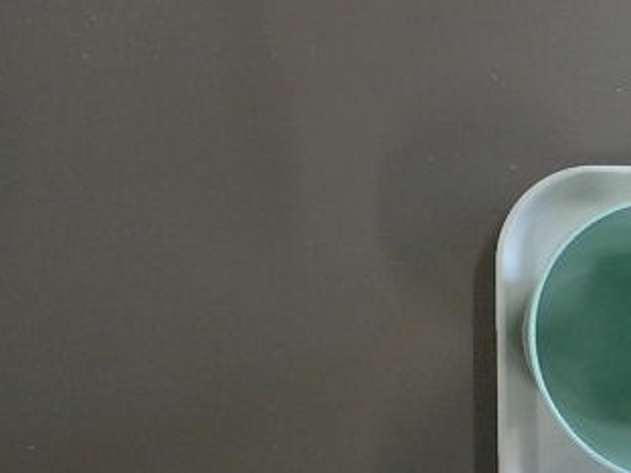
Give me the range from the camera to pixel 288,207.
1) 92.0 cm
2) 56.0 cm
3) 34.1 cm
3) 34.1 cm
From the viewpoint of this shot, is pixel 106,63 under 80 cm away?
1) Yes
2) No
1) Yes
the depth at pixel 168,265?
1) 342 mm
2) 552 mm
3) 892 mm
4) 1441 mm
1) 342 mm
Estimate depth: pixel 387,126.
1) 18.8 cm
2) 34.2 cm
2) 34.2 cm
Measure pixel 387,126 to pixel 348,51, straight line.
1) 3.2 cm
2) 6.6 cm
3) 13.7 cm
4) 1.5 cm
1) 3.2 cm
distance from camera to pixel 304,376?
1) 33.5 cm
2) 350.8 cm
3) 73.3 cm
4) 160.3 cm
1) 33.5 cm
